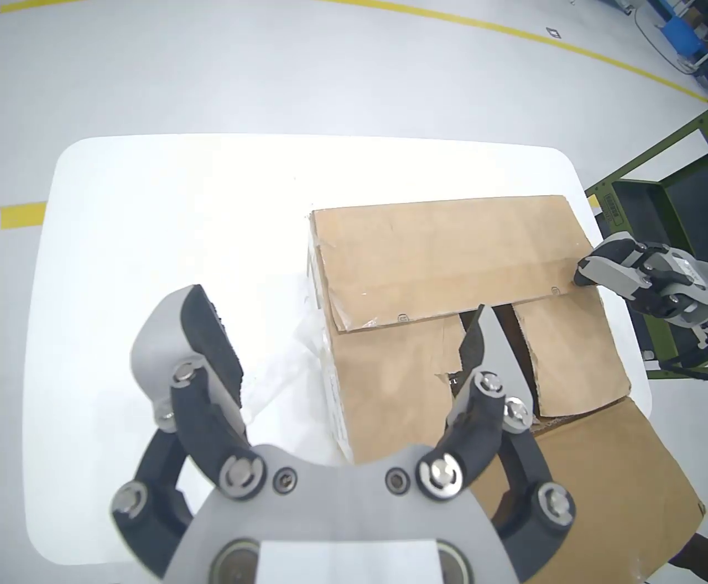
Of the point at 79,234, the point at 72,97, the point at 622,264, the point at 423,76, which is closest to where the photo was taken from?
the point at 622,264

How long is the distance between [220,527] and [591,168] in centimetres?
237.0

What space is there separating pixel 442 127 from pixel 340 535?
1.737m

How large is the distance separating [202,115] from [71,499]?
1.387 metres

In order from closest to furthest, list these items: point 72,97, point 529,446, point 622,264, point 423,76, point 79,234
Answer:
point 529,446 < point 622,264 < point 79,234 < point 72,97 < point 423,76

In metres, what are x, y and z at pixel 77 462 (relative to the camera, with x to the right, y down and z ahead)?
(-0.325, 0.203, 0.289)

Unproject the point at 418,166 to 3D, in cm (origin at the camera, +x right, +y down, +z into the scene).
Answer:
(13.8, -24.3, 49.3)

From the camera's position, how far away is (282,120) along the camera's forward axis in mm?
1211

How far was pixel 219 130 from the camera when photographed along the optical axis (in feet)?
3.718

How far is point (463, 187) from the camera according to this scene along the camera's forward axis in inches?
19.70

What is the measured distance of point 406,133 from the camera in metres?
1.341

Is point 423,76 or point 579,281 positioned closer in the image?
point 579,281

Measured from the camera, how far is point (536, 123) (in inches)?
61.99

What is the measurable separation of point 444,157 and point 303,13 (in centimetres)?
170.5

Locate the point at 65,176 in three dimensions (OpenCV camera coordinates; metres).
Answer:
(-0.430, -0.183, 0.371)

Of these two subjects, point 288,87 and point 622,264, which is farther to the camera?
point 288,87

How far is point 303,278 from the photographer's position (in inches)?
15.75

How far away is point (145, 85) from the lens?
1.116 m

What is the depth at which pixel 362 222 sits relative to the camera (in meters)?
0.253

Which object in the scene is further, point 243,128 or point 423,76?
point 423,76

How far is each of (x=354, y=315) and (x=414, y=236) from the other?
0.333 feet

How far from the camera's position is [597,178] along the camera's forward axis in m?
1.560

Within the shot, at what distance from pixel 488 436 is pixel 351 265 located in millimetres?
184
